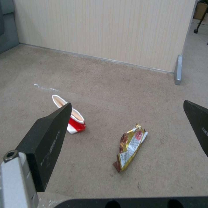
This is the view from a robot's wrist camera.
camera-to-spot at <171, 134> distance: 603 mm
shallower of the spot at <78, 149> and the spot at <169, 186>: The spot at <169, 186>
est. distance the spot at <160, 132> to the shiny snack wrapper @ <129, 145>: 181 mm
